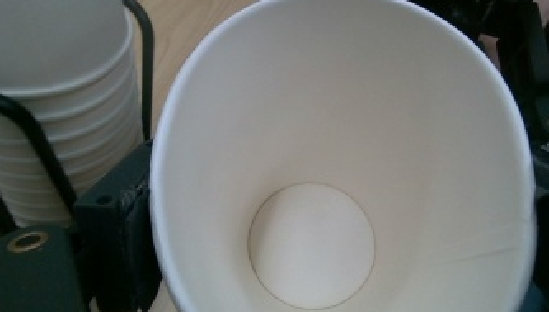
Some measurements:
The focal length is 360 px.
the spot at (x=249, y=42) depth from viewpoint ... 3.3 in.
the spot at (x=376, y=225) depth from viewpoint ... 5.6 in.
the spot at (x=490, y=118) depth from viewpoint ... 3.0 in.
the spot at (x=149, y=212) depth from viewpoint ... 3.0 in.
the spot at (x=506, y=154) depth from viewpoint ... 3.0 in.
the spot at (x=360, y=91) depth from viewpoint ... 4.0 in.
